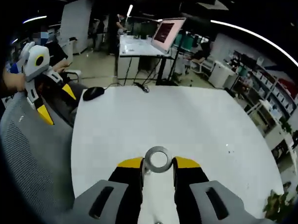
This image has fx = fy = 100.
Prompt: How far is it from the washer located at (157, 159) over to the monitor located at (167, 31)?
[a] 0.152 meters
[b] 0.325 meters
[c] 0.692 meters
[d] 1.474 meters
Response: [c] 0.692 meters

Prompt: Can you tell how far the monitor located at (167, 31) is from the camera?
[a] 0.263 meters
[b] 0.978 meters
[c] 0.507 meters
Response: [c] 0.507 meters

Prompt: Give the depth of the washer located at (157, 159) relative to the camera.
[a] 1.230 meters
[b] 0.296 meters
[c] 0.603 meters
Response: [b] 0.296 meters

